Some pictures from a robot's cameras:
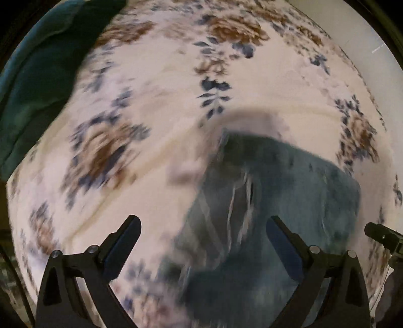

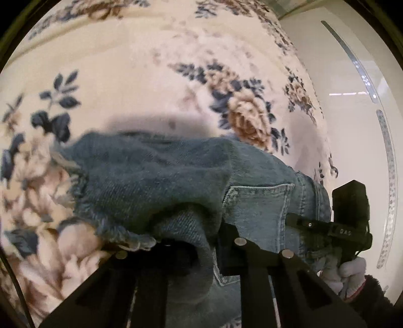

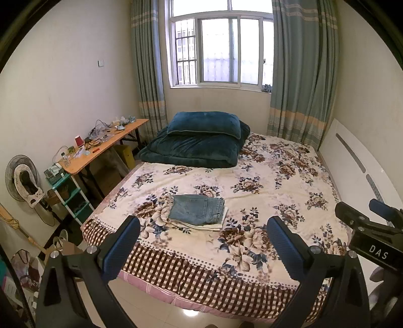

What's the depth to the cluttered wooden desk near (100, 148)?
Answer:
1187 mm
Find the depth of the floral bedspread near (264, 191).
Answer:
1014 mm
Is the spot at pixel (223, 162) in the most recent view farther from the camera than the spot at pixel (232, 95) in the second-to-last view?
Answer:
yes
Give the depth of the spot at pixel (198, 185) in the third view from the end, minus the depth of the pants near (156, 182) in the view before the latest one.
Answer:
117 mm
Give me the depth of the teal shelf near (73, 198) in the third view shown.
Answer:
1094 mm
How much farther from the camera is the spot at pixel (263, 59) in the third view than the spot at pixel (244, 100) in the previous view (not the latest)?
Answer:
1213 mm
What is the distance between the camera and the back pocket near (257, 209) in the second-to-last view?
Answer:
150 mm
